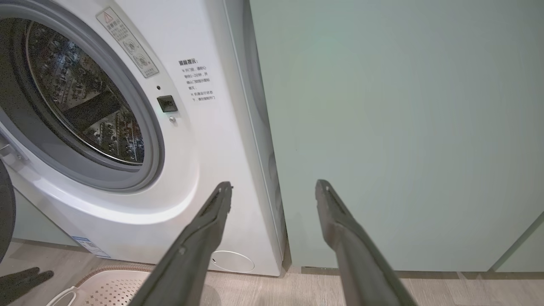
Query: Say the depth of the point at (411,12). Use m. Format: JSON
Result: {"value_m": 0.179}
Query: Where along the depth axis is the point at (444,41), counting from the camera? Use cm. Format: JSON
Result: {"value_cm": 18.9}
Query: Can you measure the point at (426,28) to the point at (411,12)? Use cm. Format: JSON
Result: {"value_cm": 2.2}
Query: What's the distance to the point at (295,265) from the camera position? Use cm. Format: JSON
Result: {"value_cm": 48.0}
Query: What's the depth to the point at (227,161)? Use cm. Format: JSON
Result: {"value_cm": 30.6}
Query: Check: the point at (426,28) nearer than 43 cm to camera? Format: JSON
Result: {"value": true}
